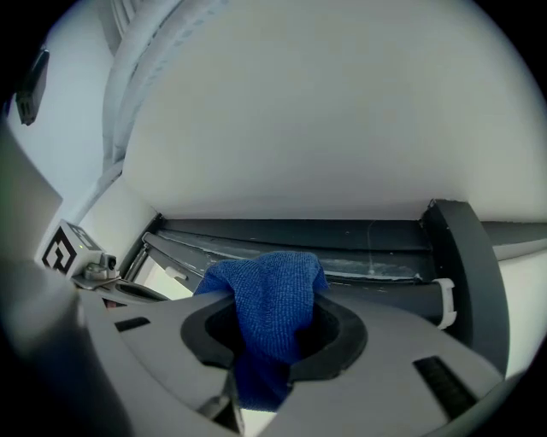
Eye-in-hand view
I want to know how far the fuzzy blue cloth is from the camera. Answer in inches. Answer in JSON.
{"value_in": 2.7}

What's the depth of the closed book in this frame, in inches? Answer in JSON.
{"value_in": null}

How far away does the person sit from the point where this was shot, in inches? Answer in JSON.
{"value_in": null}

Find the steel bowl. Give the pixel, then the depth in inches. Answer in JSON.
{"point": null, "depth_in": null}

